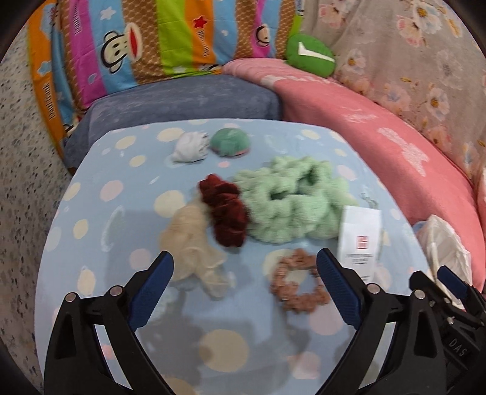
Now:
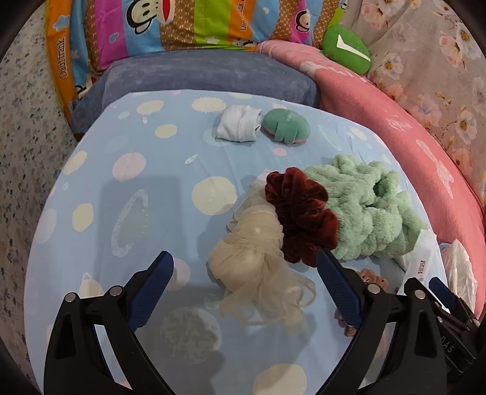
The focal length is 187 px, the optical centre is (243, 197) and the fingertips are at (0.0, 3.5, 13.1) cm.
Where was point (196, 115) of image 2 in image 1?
[160, 145]
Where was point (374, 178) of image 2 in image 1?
[298, 170]
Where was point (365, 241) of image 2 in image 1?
[289, 223]
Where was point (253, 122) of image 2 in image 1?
[197, 145]
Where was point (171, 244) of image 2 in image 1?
[142, 241]
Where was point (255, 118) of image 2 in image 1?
[200, 141]
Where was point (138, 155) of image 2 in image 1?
[117, 181]
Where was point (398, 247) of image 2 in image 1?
[329, 226]
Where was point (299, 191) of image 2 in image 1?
[212, 190]
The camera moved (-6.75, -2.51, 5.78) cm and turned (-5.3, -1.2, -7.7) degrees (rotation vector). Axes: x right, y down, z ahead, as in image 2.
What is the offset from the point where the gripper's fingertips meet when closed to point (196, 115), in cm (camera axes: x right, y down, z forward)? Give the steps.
In image 1: (160, 145)
Lens distortion: too large to triangulate
Estimated depth ≈ 27.3 cm
Right of the camera ≈ -7.5 cm
Down from the camera ≈ -13.1 cm
Offset = (right, down, depth) − fingertips = (-7.5, -13.1, 27.3) − (0.0, 3.5, 13.1) = (-7.5, -16.6, 14.2) cm
Between the fingers? no
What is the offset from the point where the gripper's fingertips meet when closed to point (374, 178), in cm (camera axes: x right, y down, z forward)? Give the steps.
In image 1: (298, 170)
Lens distortion: too large to triangulate
Estimated depth ≈ 17.8 cm
Right of the camera ≈ 15.1 cm
Down from the camera ≈ -2.2 cm
Offset = (right, down, depth) − fingertips = (15.1, -2.2, 17.8) − (0.0, 3.5, 13.1) = (15.1, -5.7, 4.7) cm
Between the fingers? no
